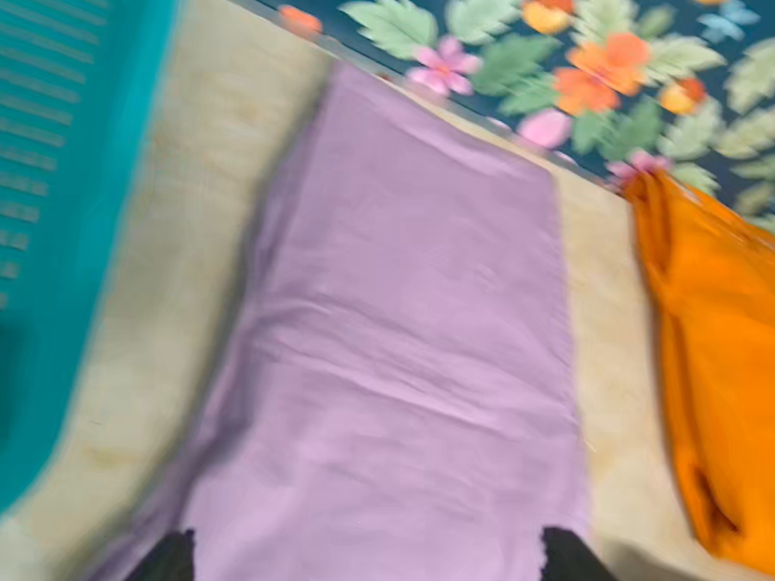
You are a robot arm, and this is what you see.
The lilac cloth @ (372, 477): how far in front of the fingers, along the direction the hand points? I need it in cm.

14.0cm

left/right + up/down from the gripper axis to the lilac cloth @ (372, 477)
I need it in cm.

left: 0.5cm, down: 13.8cm

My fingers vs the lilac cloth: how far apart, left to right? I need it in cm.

left: 0.5cm

